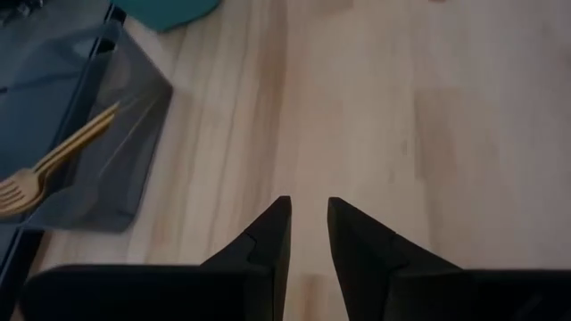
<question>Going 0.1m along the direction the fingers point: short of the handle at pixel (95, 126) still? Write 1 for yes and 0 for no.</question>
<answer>1</answer>
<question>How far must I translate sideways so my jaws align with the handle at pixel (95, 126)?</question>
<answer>Taken left-right from the claw, the handle at pixel (95, 126) is located 21.1cm left.</answer>
